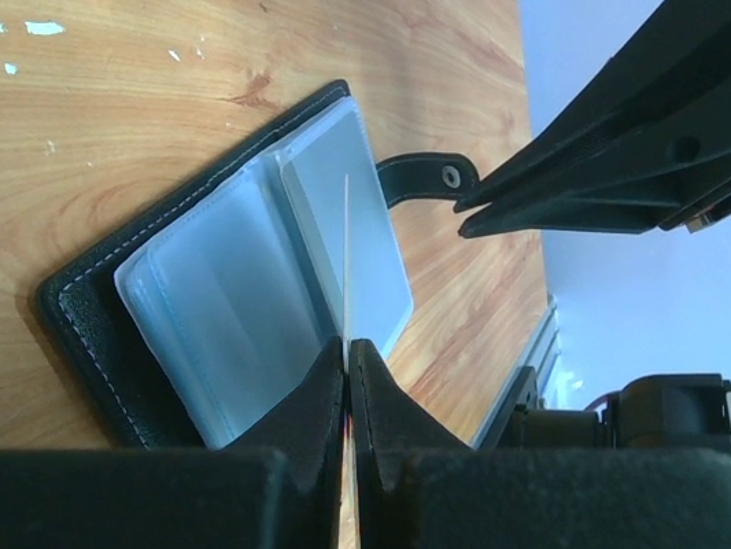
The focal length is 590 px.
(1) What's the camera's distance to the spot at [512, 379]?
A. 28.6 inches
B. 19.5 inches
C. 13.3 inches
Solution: B
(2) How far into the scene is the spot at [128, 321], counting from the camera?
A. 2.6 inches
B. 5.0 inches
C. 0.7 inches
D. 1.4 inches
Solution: B
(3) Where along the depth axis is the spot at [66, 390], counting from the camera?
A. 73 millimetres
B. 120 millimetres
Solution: B
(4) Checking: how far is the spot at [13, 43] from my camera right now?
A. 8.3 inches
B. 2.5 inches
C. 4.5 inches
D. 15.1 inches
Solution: C
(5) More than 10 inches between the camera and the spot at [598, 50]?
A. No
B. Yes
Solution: B
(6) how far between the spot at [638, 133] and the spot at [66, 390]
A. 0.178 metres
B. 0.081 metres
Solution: A
